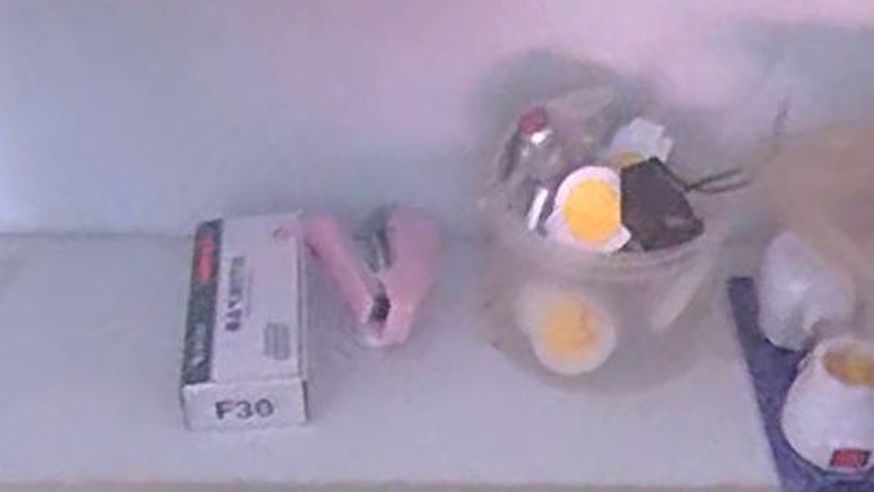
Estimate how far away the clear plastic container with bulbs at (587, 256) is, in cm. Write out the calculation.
Opposite edges: (601, 85), (601, 387)
True size ~ 14.9 cm
Size in the image = 387 - 85 = 302 px
Focal length ~ 1180 px
Distance = focal length * true size / size in the image = 1180 * 14.9 / 302 = 58.2 cm
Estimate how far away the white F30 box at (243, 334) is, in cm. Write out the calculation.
Opposite edges: (245, 217), (243, 428)
True size ~ 10.5 cm
Size in the image = sqrt((245 - 243)**2 + (428 - 217)**2) = 211 px
Distance = focal length * true size / size in the image = 1180 * 10.5 / 211 = 58.7 cm
